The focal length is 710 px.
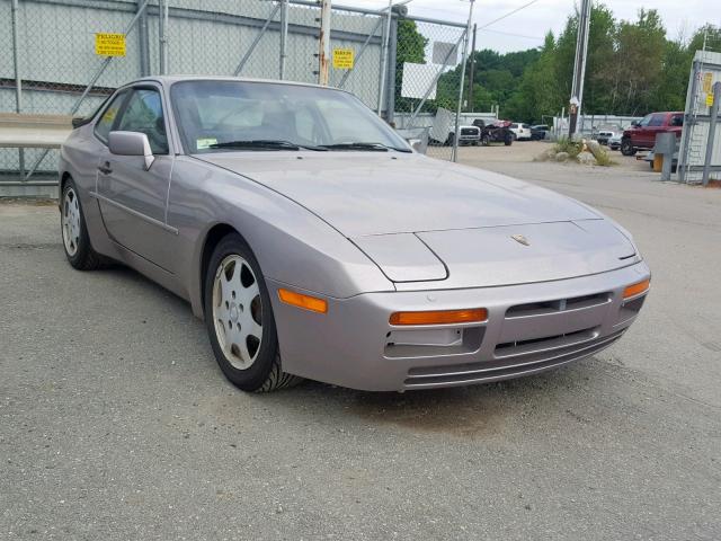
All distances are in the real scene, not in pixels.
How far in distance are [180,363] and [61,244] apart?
11.0 feet

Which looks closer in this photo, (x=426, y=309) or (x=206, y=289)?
(x=426, y=309)

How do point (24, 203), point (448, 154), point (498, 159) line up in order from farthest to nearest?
point (498, 159) > point (448, 154) > point (24, 203)

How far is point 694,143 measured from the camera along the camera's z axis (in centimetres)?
1518

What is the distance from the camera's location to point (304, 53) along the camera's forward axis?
10.9 metres

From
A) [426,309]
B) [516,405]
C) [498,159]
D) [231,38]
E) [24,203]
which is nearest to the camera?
[426,309]

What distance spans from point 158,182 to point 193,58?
22.1 feet

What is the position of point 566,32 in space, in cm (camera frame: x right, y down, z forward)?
(1743, -2020, 6009)

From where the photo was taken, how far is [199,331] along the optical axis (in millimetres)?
3938

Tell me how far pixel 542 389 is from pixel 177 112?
2.45 metres

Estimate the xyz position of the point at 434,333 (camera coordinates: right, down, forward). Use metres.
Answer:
(0.26, 0.22, 2.54)

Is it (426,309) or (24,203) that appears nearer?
(426,309)

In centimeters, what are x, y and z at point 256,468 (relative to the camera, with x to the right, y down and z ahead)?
(-37, 70, 250)

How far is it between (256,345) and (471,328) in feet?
3.26

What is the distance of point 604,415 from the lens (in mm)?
3078

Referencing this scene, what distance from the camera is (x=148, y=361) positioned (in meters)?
3.49

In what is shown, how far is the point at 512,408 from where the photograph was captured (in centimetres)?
308

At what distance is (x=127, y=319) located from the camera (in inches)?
163

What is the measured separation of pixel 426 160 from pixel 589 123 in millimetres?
49505

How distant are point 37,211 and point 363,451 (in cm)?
658

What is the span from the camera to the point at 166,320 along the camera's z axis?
13.6 ft

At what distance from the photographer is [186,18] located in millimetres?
9758

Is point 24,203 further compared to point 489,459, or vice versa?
point 24,203
